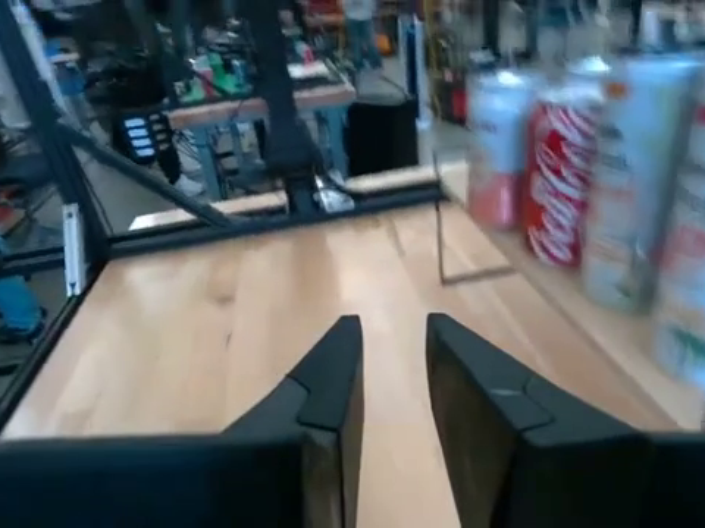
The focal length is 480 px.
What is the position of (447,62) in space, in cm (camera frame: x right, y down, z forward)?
(79.3, -168.9, 401.6)

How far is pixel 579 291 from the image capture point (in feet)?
1.093

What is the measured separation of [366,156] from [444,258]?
236.5 centimetres

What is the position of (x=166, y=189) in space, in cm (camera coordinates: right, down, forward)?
(-30.3, -12.1, 77.9)

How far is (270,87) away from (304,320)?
1.182ft

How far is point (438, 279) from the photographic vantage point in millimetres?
637

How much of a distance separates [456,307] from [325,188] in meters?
0.374

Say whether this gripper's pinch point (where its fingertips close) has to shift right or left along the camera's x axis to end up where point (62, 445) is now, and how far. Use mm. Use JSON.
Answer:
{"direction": "left", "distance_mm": 31}

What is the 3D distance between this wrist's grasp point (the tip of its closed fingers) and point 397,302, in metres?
0.498

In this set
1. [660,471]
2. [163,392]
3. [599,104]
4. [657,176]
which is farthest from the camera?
[163,392]

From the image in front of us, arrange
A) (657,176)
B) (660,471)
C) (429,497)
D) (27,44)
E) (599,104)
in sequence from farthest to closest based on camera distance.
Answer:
1. (27,44)
2. (429,497)
3. (599,104)
4. (657,176)
5. (660,471)

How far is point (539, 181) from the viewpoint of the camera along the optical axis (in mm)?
338

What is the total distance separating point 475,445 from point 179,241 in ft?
2.651

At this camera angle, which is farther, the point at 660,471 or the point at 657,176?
the point at 657,176

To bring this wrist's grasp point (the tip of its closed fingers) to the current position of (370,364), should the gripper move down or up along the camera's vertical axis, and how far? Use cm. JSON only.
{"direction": "down", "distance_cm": 8.8}

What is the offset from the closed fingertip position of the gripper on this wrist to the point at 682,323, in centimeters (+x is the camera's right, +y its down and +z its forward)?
(16.0, 1.2, 13.7)

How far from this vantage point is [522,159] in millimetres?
380

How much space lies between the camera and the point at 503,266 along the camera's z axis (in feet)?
2.119

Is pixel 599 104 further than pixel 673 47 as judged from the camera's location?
Yes

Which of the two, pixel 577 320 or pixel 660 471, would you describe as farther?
pixel 577 320

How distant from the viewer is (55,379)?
55.1cm

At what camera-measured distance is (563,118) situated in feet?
1.014

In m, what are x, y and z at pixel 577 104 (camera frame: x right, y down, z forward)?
(0.143, -0.101, 0.304)

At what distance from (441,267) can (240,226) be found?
364 mm

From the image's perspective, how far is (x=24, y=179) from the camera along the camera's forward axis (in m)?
2.707

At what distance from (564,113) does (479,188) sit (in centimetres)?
11.9

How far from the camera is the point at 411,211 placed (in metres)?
0.834
